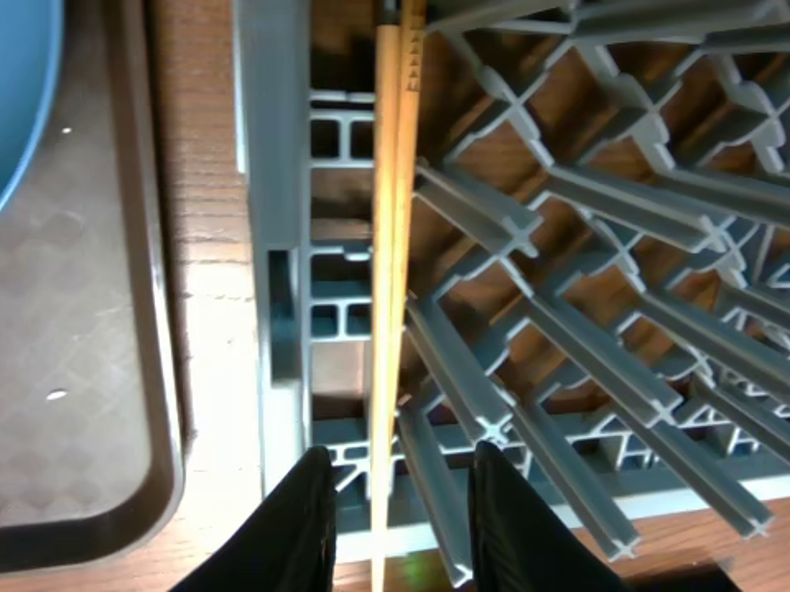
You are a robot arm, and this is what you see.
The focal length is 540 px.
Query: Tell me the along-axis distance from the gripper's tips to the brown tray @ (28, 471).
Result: 94 mm
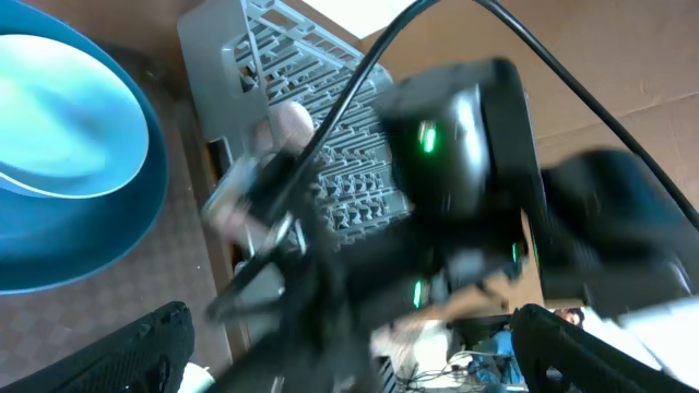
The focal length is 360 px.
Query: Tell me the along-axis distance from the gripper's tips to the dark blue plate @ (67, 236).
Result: 158 mm
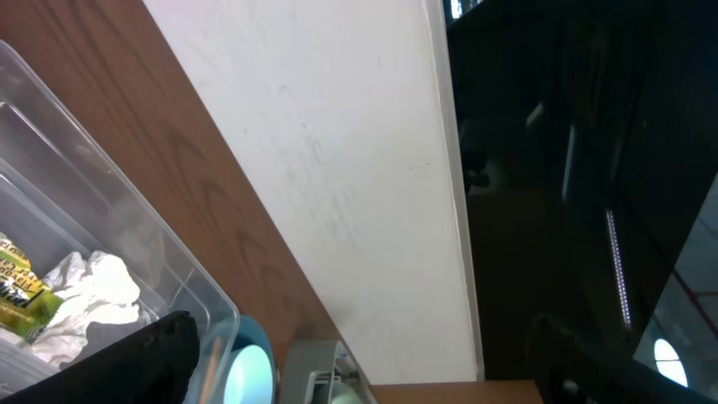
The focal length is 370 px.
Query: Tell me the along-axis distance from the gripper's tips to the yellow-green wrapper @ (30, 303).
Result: 145 mm
